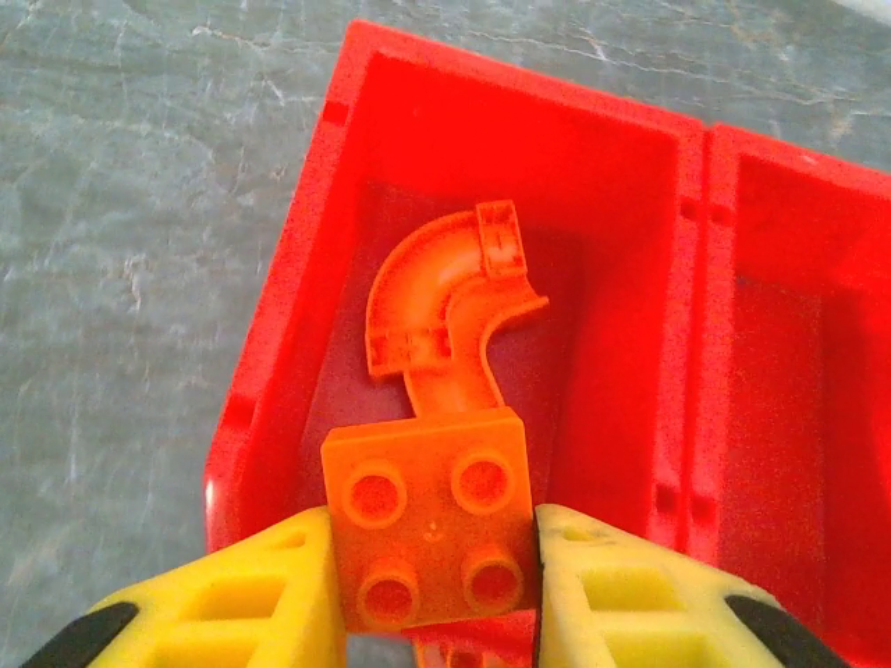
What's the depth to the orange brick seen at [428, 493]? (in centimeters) 8.5 centimeters.
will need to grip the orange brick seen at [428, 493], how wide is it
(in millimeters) 31 millimeters.
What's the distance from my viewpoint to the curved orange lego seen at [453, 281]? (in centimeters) 21.4 centimeters.
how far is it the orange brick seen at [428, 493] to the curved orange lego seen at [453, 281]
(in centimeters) 13.7 centimeters.
